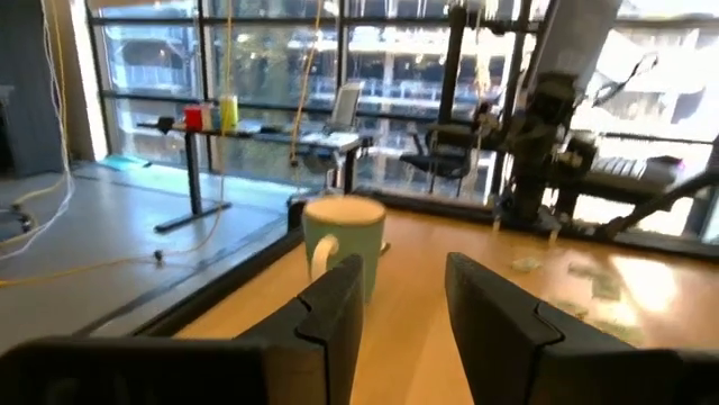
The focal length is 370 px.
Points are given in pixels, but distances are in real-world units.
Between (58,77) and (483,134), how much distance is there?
491.2cm

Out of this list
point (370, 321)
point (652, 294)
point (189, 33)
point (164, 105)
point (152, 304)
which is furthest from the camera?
point (164, 105)

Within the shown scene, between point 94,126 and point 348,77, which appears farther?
point 94,126

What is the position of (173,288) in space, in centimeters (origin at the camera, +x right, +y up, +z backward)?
(-104.8, -45.5, -200.2)

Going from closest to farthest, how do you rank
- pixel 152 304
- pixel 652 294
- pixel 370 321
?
1. pixel 370 321
2. pixel 652 294
3. pixel 152 304

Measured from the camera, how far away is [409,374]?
34.2 centimetres

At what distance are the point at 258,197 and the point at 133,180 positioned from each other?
1461 mm

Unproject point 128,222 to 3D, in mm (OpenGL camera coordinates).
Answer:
(-1824, -124, -2810)

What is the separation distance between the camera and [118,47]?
13.301ft

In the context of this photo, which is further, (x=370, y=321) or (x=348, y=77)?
(x=348, y=77)

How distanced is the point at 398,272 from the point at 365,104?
3133 millimetres

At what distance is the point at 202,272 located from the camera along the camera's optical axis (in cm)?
218.1

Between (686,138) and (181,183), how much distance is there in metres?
4.50

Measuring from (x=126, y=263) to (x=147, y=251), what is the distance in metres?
0.19

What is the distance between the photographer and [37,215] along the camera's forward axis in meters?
2.81

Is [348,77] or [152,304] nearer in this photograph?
[152,304]

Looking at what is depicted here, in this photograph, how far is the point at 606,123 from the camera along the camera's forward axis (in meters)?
2.81

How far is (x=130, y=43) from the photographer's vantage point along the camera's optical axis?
398.9cm

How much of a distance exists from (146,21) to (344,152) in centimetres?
322.4

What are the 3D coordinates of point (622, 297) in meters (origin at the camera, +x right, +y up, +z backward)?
(0.365, -0.128, -0.504)

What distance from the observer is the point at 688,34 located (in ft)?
8.24

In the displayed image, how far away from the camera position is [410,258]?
585 mm

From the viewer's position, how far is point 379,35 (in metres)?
3.29
